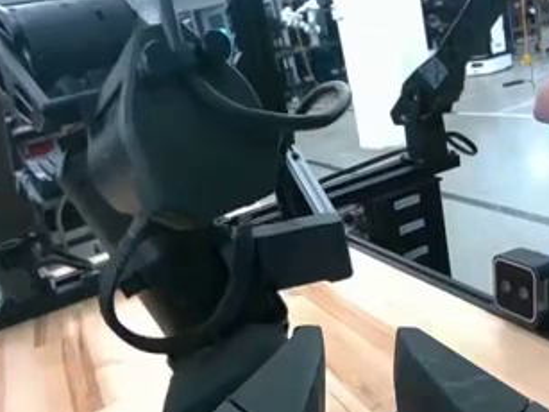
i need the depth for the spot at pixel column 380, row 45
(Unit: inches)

The depth is 144.2 inches.

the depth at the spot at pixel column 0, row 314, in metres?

It's 0.635 metres away.

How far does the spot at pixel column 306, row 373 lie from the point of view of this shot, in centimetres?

8.1 centimetres, roughly.

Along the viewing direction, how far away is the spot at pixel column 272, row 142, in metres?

0.226 metres, roughly.

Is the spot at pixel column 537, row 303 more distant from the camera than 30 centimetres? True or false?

true

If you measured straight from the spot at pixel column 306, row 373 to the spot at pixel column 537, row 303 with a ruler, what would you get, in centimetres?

~34.7 centimetres

